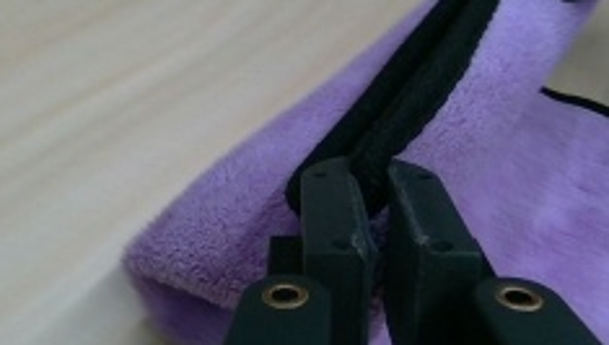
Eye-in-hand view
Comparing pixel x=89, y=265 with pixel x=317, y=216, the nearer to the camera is pixel x=317, y=216.
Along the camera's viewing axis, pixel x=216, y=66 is 247 mm out.
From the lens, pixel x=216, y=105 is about 232 mm away.
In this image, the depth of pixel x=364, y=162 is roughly 130 mm.
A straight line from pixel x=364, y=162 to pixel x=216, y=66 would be 136 mm long.
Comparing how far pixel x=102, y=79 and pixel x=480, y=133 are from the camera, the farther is pixel x=102, y=79.
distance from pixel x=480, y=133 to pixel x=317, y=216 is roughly 94 mm
